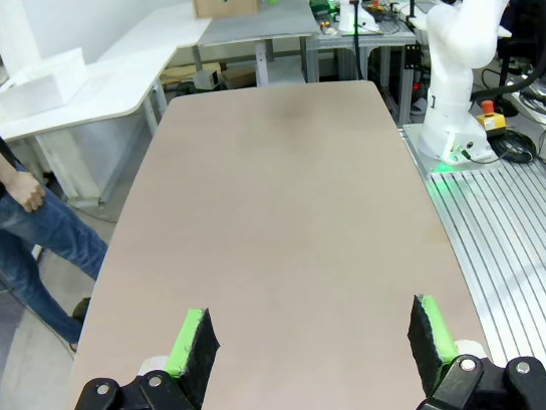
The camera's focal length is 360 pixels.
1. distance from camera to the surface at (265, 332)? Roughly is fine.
About 48cm.
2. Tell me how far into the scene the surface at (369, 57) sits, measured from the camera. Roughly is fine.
About 248cm.
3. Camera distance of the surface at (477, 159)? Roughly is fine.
About 89cm.
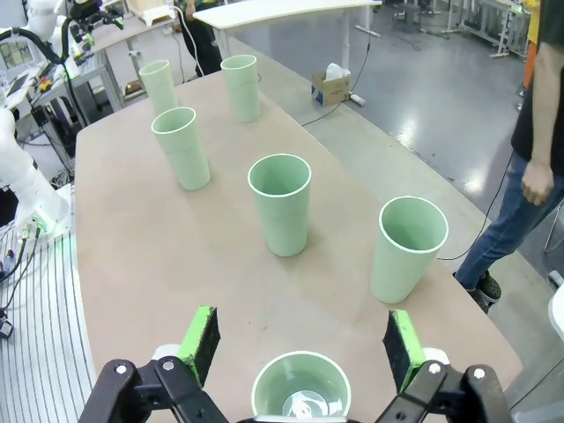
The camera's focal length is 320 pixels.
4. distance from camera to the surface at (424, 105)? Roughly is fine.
About 251cm.
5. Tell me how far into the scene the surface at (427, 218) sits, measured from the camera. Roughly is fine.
About 39cm.
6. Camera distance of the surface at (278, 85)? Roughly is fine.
About 292cm.
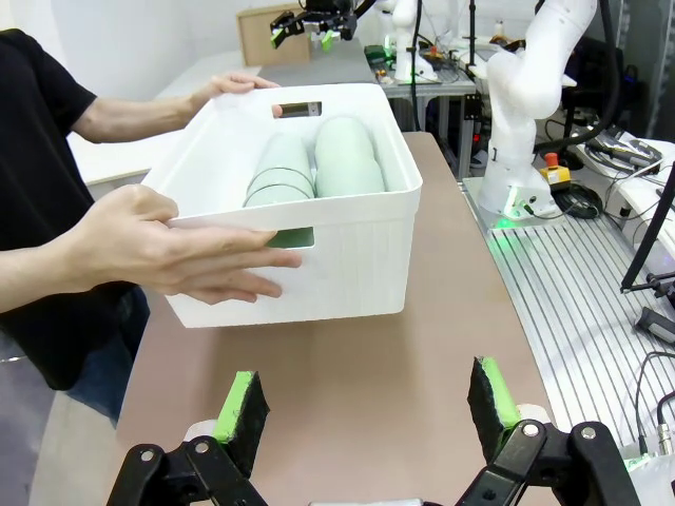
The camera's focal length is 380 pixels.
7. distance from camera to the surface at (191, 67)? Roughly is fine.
About 259cm.
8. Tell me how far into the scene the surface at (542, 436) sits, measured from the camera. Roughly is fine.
About 8cm.
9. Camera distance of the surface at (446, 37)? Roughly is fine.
About 248cm.
